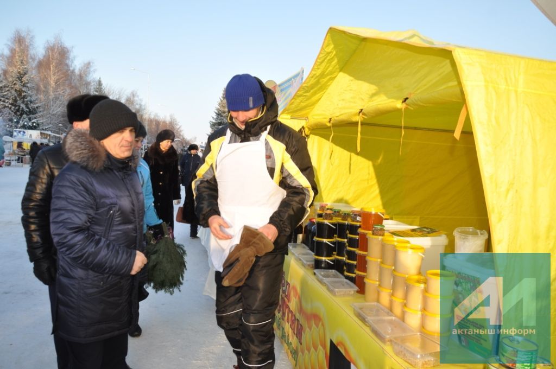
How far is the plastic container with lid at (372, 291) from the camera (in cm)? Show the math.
Endpoints: (371, 280), (370, 302)
Physical size ≈ 13.6 cm
Size in the image = sqrt((371 - 370)^2 + (302 - 280)^2) = 22 px
Focal length ≈ 350 px
Distance = focal length * physical size / size in the image = 350 * 13.6 / 22 = 216.4 cm
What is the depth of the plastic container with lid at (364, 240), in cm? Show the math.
Endpoints: (365, 230), (361, 251)
Physical size ≈ 14.9 cm
Size in the image = sqrt((365 - 361)^2 + (251 - 230)^2) = 21 px
Distance = focal length * physical size / size in the image = 350 * 14.9 / 21 = 248.3 cm
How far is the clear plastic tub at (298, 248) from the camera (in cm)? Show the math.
Endpoints: (288, 249), (309, 249)
Physical size ≈ 20.7 cm
Size in the image = 309 - 288 = 21 px
Distance = focal length * physical size / size in the image = 350 * 20.7 / 21 = 345.0 cm
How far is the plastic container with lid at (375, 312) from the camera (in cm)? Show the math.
Endpoints: (354, 313), (392, 313)
Physical size ≈ 20.6 cm
Size in the image = 392 - 354 = 38 px
Distance = focal length * physical size / size in the image = 350 * 20.6 / 38 = 189.7 cm
